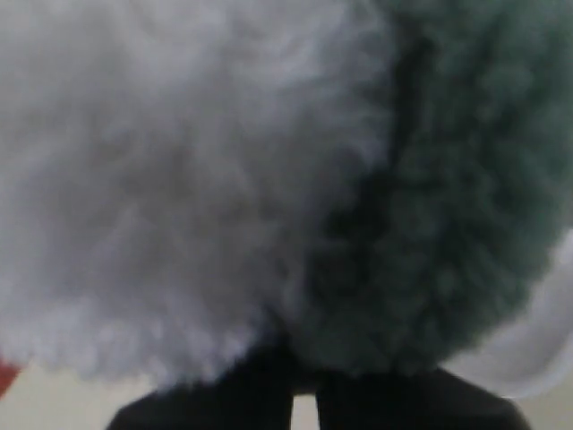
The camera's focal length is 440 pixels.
How far off is the surface at (x=535, y=328) from whoever took this picture? (in centimetres)
Answer:
roughly 19.1 cm
Work out how far the surface at (x=77, y=389) is from the camera's viewpoint. (in centimetres)
Answer:
roughly 28.5 cm
Is the surface at (x=477, y=378) in excess of 50 cm from the lens?
Answer:
no
